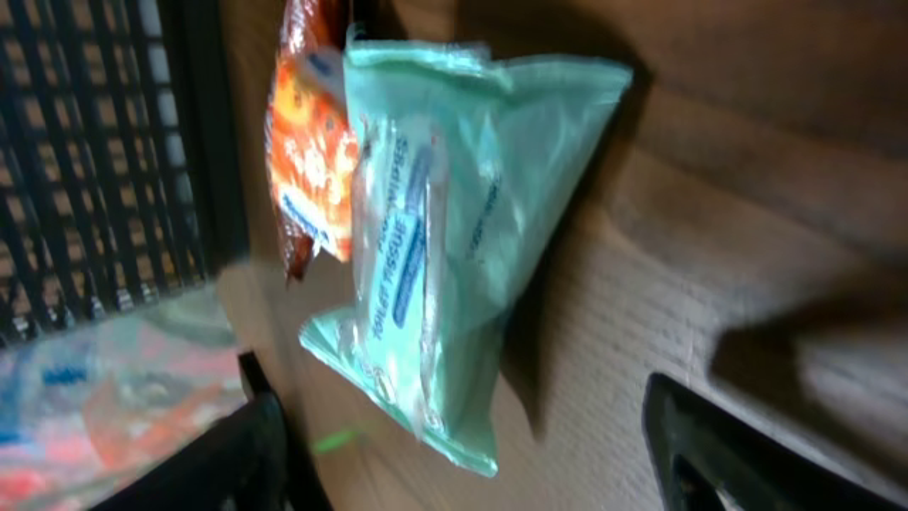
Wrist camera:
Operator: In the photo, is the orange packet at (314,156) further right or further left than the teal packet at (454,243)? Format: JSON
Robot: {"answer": "left"}
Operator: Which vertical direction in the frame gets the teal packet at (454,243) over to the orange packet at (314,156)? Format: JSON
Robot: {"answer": "up"}
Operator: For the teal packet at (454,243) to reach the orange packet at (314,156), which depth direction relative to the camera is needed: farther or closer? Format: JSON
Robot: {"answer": "farther"}
